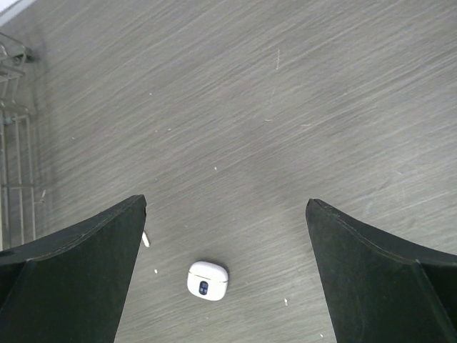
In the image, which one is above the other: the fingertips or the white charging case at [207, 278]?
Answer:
The fingertips
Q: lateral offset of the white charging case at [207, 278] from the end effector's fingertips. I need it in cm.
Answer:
2.6 cm left
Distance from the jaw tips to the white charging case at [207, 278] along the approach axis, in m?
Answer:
Around 0.041 m
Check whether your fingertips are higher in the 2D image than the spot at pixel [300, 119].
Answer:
No
